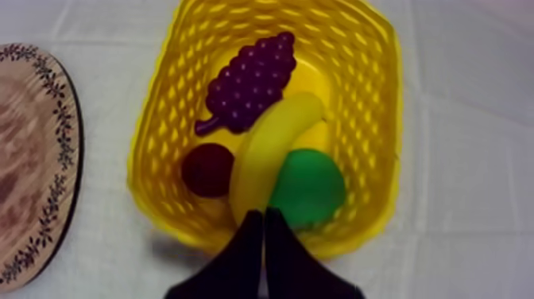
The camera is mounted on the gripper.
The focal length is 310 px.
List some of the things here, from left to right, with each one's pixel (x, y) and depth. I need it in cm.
1. brown floral plate: [41, 136], 25.6 cm
2. dark red toy fruit: [206, 171], 23.7 cm
3. dark red toy fruit: [254, 79], 25.6 cm
4. green toy fruit: [309, 188], 24.3 cm
5. yellow plastic basket: [347, 54], 28.2 cm

